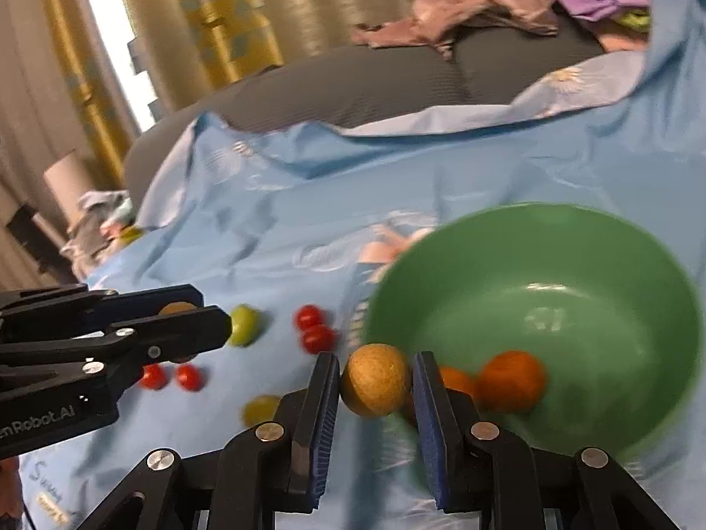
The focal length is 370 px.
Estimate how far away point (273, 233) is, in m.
0.490
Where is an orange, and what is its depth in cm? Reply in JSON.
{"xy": [512, 384], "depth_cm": 20.1}
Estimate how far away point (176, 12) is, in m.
0.808
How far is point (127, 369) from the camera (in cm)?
9.8
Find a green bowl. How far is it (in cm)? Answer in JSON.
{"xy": [578, 287], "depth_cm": 26.0}
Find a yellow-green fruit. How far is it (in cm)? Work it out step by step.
Position in the image: (376, 379)
Opposite edges: (375, 343), (375, 417)
Span in pixels = 417 - 343 = 74 px
Actual span ≈ 2.4 cm
Depth = focal length * actual span / span in pixels = 370 * 2.4 / 74 = 12.0 cm
